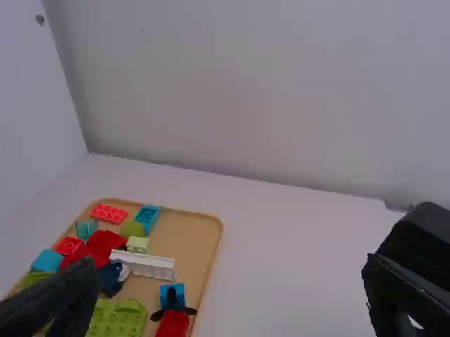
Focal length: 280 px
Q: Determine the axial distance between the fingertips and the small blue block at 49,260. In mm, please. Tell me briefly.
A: Still 233 millimeters.
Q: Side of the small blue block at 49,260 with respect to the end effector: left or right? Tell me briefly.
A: From what I can see, left.
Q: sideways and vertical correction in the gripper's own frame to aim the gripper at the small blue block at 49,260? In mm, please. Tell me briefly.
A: You'd move 269 millimeters to the left and 222 millimeters down.
